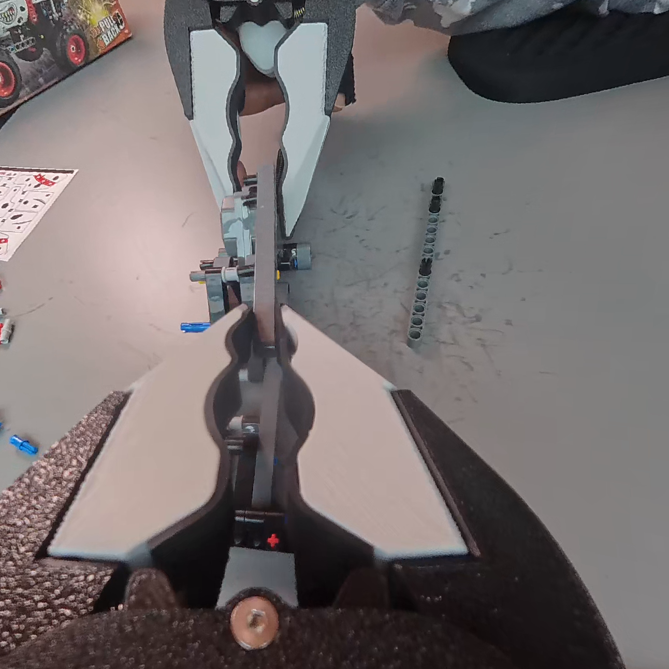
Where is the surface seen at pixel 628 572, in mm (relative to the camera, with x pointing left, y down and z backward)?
(-99, 84, -159)

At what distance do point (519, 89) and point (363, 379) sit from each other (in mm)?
300

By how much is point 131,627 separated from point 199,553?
0.020 m

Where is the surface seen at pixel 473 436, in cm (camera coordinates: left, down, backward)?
(-5.7, 4.5, -18.9)

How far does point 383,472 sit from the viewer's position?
78mm

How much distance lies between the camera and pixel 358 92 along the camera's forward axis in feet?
1.167

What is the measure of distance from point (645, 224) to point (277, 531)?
243 millimetres

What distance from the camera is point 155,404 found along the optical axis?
0.086 meters

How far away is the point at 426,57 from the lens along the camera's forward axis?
0.374 metres

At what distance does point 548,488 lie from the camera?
0.175m

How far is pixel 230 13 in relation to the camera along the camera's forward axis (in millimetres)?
211

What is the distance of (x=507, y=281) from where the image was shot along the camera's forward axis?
23.6 centimetres

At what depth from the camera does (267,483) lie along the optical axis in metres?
0.161

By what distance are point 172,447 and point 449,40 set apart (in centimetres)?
41.2

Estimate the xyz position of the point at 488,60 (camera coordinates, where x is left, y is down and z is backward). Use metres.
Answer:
(-0.103, -0.191, -0.326)

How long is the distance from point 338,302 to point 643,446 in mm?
143

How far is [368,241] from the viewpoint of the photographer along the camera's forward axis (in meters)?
0.260

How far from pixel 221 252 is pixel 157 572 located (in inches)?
7.59

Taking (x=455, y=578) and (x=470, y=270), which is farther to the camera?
(x=470, y=270)
